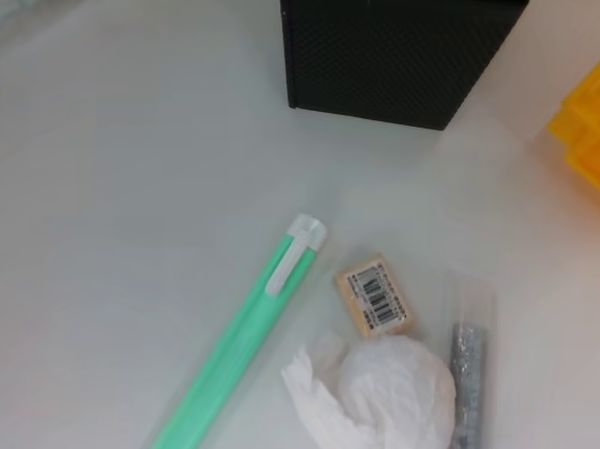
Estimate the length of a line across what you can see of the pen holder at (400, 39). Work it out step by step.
True span ≈ 7.3 cm
Edge pixels: (283, 40), (503, 40)
Span in pixels = 503 - 283 = 220 px
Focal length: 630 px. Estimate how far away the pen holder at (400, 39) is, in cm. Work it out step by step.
Depth = focal length · true span / span in pixels = 630 · 7.3 / 220 = 20.9 cm
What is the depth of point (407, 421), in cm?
23.3
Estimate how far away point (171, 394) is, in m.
0.254
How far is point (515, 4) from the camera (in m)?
0.177
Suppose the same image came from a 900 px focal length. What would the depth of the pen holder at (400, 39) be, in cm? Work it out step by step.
Depth = focal length · true span / span in pixels = 900 · 7.3 / 220 = 29.9 cm
